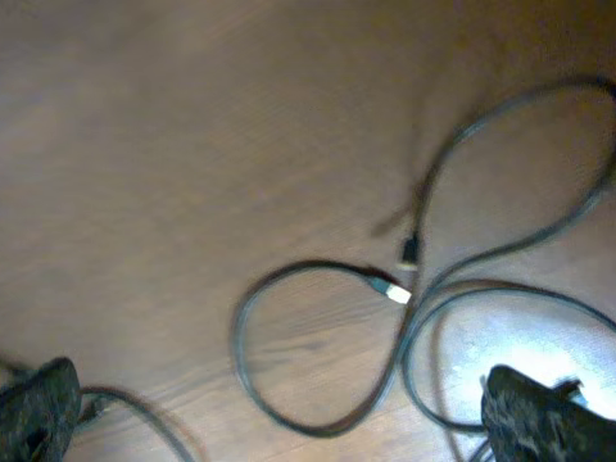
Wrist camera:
Work out how far the spot at x=99, y=220 is from the spot at x=367, y=295. [millimeters] Leave out the unit.
Answer: 249
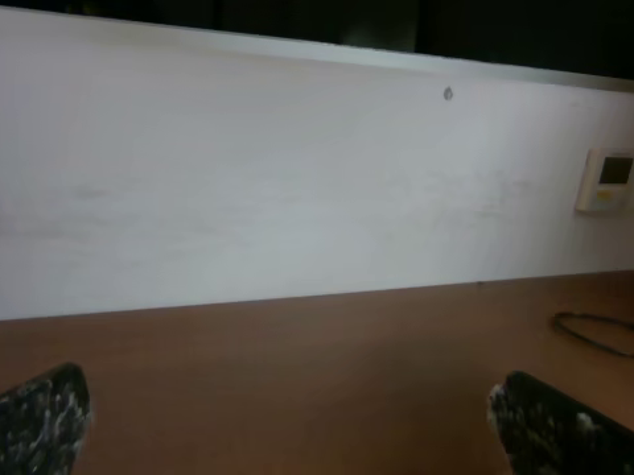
Work out how far the spot at x=182, y=376 is from the spot at x=357, y=388. [millimeters] Leave out the unit.
Answer: 196
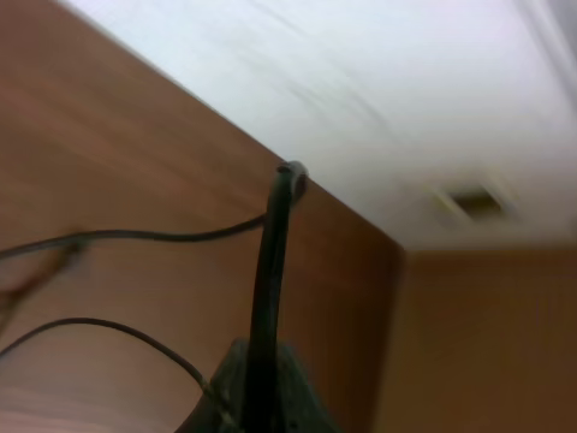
Work out how far the spot at x=305, y=28 is from the spot at x=174, y=270. [millimeters] Leave out the unit.
Answer: 315
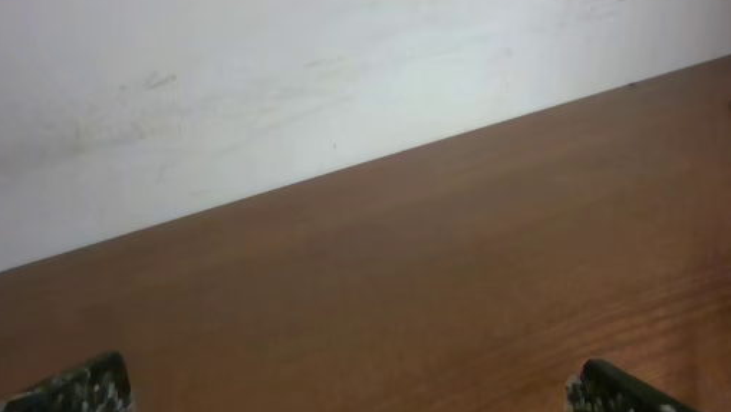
Work out how far the spot at x=560, y=121 is from the spot at x=89, y=45. [millimeters] Leave out the unit.
Answer: 598
